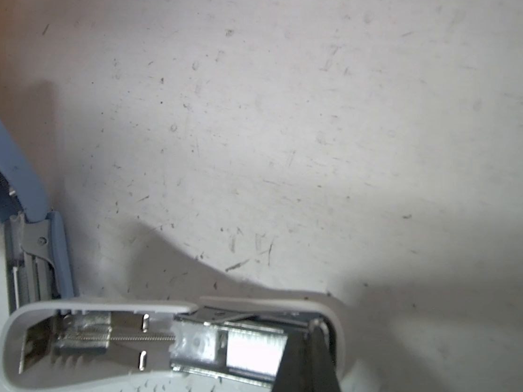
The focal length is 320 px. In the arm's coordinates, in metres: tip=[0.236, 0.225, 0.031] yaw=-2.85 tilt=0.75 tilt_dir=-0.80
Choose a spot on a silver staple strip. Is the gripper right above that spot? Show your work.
Silver staple strip: pixel (249, 350)
Spot straight below the gripper: (318, 331)
Error right in the image ≈ -0.023 m
Error up in the image ≈ -0.006 m
Image right, in the arm's axes = (cos(yaw), sin(yaw)) = (cos(-2.85), sin(-2.85)) = (-0.958, -0.287)
Image up, in the arm's axes = (-sin(yaw), cos(yaw)) = (0.287, -0.958)
Move = error right * image right + error up * image up = -0.023 * (-0.958, -0.287) + (-0.006) * (0.287, -0.958) = (0.020, 0.012) m
Target = tip + move = (0.236, 0.225) + (0.020, 0.012) = (0.256, 0.237) m
Distance to move = sqrt(0.020^2 + 0.012^2) = 0.023 m
Lined up (within 0.02 m)? 0.023 >= 0.02, so no
